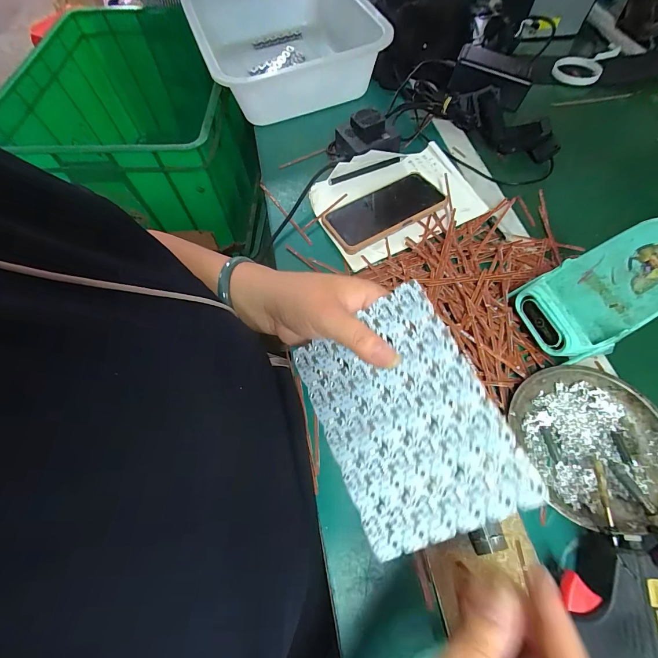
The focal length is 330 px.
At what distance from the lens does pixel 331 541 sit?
299 mm

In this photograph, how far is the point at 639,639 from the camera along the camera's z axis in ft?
0.754

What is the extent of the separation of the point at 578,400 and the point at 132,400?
432 millimetres

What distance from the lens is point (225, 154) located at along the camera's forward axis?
867 mm

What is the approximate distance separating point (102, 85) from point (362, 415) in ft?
4.470

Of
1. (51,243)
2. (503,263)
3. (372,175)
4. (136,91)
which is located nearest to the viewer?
(51,243)

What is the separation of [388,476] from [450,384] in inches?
2.81

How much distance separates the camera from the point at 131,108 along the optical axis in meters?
1.109

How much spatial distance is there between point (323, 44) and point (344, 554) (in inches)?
37.75

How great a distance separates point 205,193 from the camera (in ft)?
2.404

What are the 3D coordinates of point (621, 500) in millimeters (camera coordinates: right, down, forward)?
(262, 154, 296)

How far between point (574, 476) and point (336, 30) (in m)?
0.907

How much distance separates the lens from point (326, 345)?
9.67 inches

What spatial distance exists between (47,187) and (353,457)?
9.85 inches

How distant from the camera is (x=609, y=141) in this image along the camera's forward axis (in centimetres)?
59.1

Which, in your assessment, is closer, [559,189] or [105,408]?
[105,408]

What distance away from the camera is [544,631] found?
0.163m

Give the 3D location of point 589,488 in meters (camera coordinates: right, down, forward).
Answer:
(0.236, 0.145, 0.300)

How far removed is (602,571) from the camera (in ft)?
0.901

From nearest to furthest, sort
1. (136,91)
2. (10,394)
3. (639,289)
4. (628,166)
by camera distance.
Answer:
(10,394)
(639,289)
(628,166)
(136,91)

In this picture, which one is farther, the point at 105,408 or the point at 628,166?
the point at 628,166

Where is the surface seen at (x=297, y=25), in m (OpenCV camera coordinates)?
(-0.070, -0.672, 0.729)

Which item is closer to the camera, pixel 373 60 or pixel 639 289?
pixel 639 289
